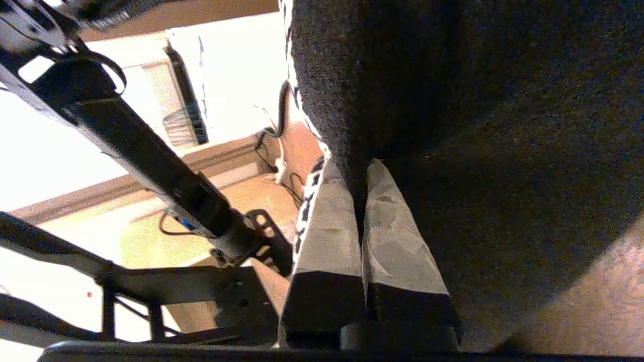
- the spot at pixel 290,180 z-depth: 1.4 m
